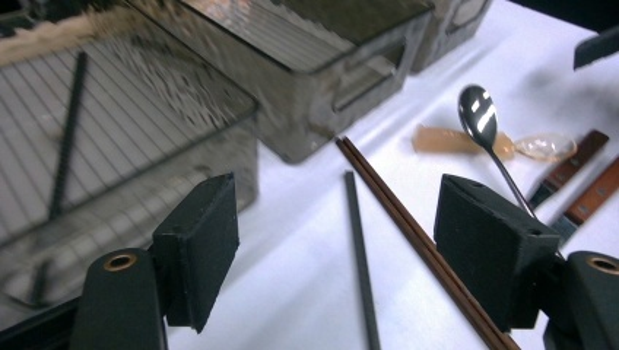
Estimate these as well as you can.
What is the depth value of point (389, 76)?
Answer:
256 mm
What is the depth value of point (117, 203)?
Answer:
119 mm
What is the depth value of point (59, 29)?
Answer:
279 mm
